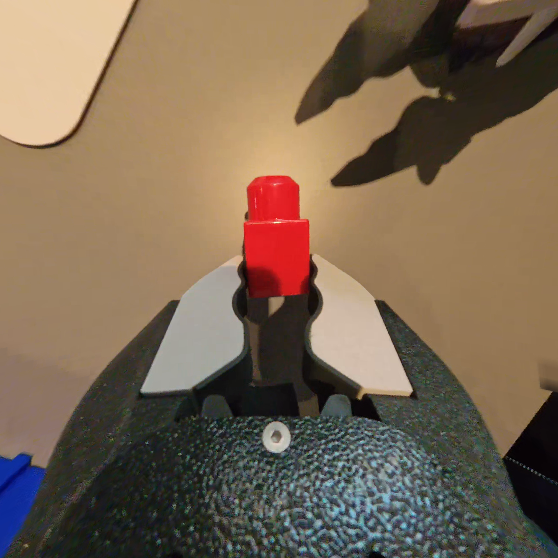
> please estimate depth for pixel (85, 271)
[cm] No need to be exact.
Approx. 15 centimetres.
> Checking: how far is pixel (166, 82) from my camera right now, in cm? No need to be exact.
Approx. 14 centimetres.
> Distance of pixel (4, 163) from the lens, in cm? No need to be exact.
Approx. 14 centimetres.
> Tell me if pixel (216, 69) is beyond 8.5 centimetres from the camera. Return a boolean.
True
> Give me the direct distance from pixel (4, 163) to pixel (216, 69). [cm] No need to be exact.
Approx. 14 centimetres.
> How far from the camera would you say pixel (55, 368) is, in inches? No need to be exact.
Approx. 6 inches.
